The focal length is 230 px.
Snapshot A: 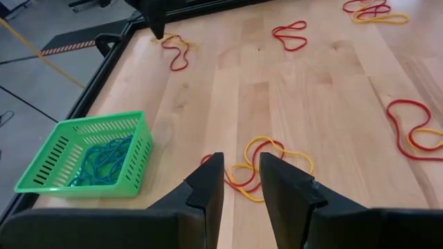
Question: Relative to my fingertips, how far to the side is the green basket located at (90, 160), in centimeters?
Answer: 21.7 left

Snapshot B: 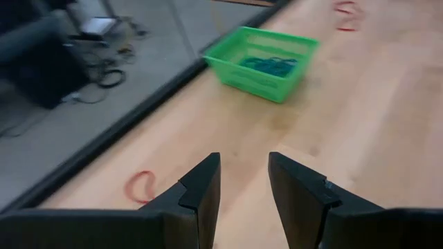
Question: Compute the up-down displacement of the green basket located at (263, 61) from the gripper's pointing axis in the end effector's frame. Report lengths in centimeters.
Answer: 2.8 up

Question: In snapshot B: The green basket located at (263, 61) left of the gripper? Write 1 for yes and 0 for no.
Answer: 0

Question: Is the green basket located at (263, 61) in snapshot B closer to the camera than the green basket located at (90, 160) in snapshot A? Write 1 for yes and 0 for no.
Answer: 0

